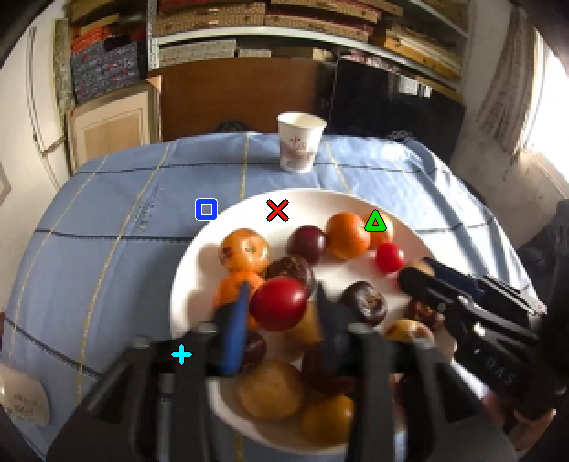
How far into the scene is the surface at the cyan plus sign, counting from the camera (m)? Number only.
0.060

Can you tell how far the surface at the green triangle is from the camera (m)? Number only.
0.217

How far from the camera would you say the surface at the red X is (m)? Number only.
0.235

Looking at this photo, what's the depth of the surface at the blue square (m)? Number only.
0.263

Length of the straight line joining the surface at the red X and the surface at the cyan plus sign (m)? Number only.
0.189

